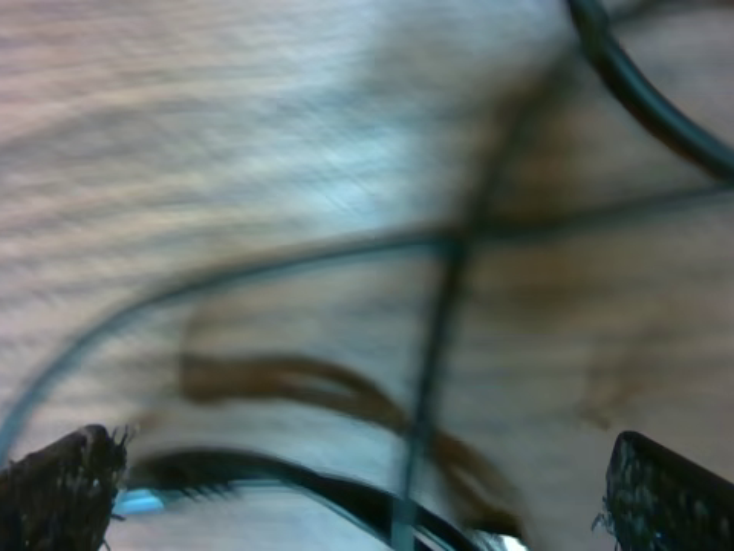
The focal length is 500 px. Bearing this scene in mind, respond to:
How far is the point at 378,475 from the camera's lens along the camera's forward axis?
0.121 m

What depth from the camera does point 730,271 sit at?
9.5 cm

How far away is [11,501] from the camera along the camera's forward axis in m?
0.067

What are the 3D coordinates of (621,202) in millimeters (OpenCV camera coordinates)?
(49, -14, 94)

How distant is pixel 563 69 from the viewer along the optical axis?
89 millimetres

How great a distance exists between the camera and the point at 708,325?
9.9 centimetres

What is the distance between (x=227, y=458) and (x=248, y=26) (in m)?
0.100

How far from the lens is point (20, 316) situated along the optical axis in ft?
0.401

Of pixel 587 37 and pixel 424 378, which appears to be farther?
pixel 424 378

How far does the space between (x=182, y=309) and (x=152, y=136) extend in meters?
0.039

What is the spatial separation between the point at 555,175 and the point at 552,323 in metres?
0.031

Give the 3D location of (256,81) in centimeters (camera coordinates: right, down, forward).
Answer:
(-2.2, -3.8, 9.7)

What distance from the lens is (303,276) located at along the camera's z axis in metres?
0.108

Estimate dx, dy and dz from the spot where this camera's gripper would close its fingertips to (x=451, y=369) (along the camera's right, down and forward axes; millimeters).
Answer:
(18, -14, 15)

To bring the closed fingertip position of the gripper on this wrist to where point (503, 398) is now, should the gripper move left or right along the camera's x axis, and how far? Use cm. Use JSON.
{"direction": "right", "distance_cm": 3.0}

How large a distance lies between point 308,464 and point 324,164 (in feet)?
0.240

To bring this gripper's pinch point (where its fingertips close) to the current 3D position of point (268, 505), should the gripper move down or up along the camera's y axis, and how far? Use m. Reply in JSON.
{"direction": "down", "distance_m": 0.025}

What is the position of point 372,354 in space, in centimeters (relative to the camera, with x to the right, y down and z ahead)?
(0.1, 1.8, 11.1)

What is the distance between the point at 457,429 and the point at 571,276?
0.043 m

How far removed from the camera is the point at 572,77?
0.089m

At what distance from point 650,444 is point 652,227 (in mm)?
40

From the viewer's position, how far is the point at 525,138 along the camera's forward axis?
0.093 metres

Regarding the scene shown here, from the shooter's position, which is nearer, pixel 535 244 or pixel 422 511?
pixel 535 244

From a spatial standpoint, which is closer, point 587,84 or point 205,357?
point 587,84

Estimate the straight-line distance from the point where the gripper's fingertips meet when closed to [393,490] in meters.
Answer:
0.033
